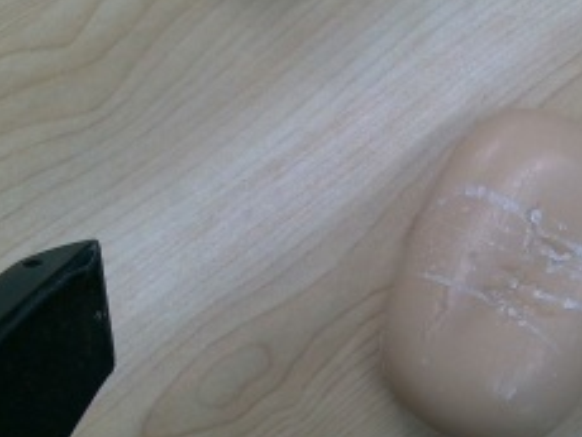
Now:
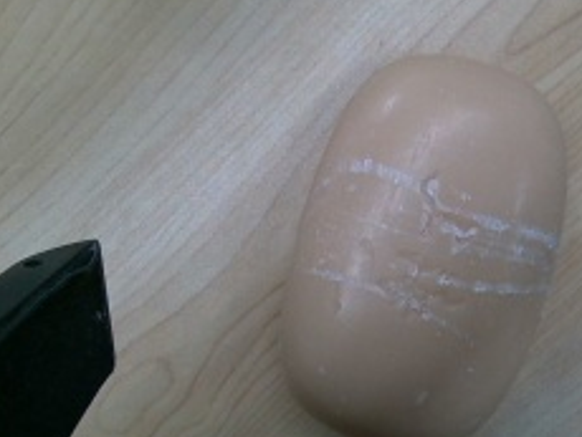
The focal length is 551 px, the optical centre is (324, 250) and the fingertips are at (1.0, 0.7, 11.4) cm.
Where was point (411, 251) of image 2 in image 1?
[512, 266]
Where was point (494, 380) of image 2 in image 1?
[572, 388]
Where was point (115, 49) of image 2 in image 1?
[256, 73]
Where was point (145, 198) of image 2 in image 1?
[267, 201]
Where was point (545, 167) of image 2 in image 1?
out of view
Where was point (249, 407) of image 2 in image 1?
[338, 396]
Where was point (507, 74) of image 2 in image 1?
out of view
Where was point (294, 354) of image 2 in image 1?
[399, 346]
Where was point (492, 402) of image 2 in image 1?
[567, 408]
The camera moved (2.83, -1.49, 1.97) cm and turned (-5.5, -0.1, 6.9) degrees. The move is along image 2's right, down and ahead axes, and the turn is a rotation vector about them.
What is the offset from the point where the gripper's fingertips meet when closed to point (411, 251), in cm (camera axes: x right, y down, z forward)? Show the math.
Match in image 1: (512, 266)
Lens distortion: small
With the camera's turn undone = (512, 266) rotated by (5.5, 0.1, -6.9) degrees = (511, 190)
Parallax in x = 511 - 411 = 100 px
Pixels from centre = 511 - 324 = 187 px
Depth = (focal length · move right - pixels from centre · move ahead) / parallax = (551 · 2.83 - 187 · 1.97) / 100 = (1559.33 - 368.39) / 100 = 1190.94 / 100 = 11.9 cm
Right of the camera = (x - centre x) · depth / focal length = (411 - 324) · 11.9 / 551 = 1.9 cm
Down from the camera = (y - centre y) · depth / focal length = (251 - 250) · 11.9 / 551 = 0.0 cm
Offset = (right, down, depth) - fingertips = (1.9, 0.0, 11.9) - (1.0, 0.7, 11.4) = (0.9, -0.7, 0.5) cm
Between the fingers? maybe
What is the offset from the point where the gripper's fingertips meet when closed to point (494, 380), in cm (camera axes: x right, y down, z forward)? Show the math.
Match in image 1: (572, 388)
Lens distortion: small
With the camera's turn undone = (572, 388) rotated by (5.5, 0.1, -6.9) degrees = (580, 303)
Parallax in x = 580 - 494 = 86 px
Pixels from centre = 580 - 324 = 256 px
Depth = (focal length · move right - pixels from centre · move ahead) / parallax = (551 · 2.83 - 256 · 1.97) / 86 = (1559.33 - 504.32) / 86 = 1055.01 / 86 = 12.3 cm
Right of the camera = (x - centre x) · depth / focal length = (494 - 324) · 12.3 / 551 = 3.8 cm
Down from the camera = (y - centre y) · depth / focal length = (380 - 250) · 12.3 / 551 = 2.9 cm
Offset = (right, down, depth) - fingertips = (3.8, 2.9, 12.3) - (1.0, 0.7, 11.4) = (2.8, 2.2, 0.9) cm
Between the fingers? no
